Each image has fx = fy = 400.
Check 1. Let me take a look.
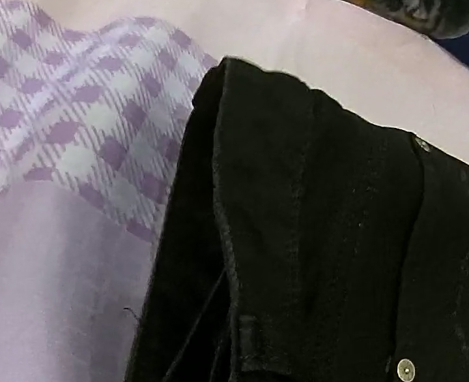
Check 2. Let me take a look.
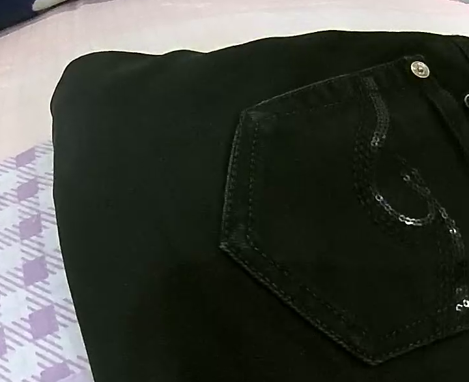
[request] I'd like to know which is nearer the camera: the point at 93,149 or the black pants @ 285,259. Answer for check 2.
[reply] black pants @ 285,259
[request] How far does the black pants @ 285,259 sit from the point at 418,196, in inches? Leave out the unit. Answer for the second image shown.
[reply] 2.4
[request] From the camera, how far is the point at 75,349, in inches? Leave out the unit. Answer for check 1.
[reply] 5.2
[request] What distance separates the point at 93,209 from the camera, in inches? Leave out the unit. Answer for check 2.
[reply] 5.7
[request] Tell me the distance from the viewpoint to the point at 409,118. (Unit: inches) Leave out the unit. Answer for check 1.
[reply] 11.9
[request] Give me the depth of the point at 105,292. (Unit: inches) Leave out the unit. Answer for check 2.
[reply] 5.2
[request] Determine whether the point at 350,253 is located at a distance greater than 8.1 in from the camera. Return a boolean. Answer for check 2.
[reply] false
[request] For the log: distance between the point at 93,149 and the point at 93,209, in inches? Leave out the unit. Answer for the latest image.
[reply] 1.0
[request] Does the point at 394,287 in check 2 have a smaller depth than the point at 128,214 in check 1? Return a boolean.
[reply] true
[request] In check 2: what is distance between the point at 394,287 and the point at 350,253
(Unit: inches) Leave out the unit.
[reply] 0.7
